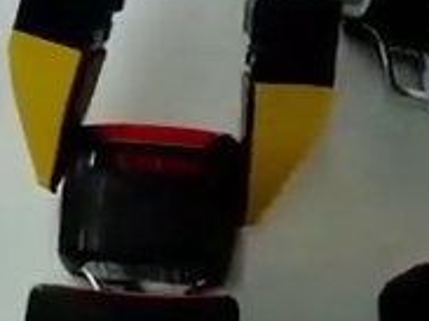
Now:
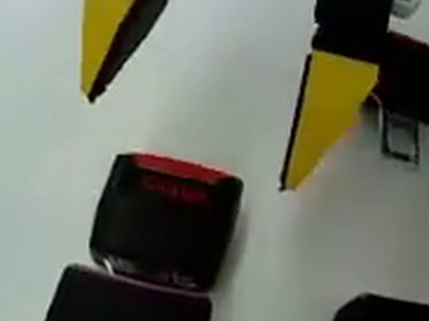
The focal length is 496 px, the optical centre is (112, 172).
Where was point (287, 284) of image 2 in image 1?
[316, 262]
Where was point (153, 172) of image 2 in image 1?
[128, 145]
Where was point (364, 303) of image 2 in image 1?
[419, 274]
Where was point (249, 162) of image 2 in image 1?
hidden
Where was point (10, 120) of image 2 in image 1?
out of view
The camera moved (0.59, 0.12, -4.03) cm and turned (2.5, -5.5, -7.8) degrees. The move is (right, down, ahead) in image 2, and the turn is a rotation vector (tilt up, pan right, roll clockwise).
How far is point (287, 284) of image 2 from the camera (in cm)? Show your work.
In image 1: (316, 262)
Lens distortion: too large to triangulate
Depth by eye ≈ 17.5 cm
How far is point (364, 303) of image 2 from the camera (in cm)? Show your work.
In image 1: (419, 274)
Lens distortion: too large to triangulate
Depth by eye ≈ 14.2 cm
